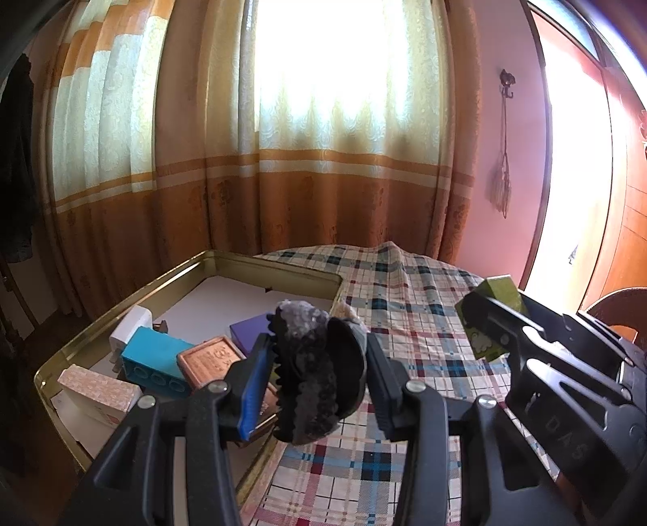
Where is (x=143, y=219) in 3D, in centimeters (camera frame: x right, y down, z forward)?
(-60.6, -20.0, 69.6)

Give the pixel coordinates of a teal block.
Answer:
[156, 360]

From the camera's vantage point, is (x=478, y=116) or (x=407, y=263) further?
(x=478, y=116)

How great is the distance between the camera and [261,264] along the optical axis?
1.021ft

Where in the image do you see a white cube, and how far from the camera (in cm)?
(132, 328), 15.9 cm

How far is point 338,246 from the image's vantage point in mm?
473

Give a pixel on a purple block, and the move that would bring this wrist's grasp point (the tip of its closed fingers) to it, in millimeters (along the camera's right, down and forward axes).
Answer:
(251,330), offset (-50, 6, 52)

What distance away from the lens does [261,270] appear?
316mm

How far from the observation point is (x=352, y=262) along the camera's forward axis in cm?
42.0

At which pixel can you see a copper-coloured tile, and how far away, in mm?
[212, 362], 144 mm

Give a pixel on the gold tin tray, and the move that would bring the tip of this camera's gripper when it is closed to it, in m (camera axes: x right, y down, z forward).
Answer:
(162, 279), offset (-0.179, -0.032, 0.117)

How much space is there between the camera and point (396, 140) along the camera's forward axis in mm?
628

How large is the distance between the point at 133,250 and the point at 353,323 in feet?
3.268

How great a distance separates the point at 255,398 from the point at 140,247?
0.941 meters

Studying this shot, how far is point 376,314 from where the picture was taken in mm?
301

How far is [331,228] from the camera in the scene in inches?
27.95

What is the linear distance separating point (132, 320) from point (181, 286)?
0.397ft

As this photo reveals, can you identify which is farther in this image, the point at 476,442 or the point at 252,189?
the point at 252,189

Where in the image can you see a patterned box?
(97,393)

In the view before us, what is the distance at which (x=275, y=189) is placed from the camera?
0.661m

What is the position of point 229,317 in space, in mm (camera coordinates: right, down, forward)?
(-98, 46, 266)

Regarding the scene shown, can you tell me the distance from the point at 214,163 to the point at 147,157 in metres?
0.266

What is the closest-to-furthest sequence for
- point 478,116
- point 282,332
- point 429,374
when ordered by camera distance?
point 282,332
point 429,374
point 478,116
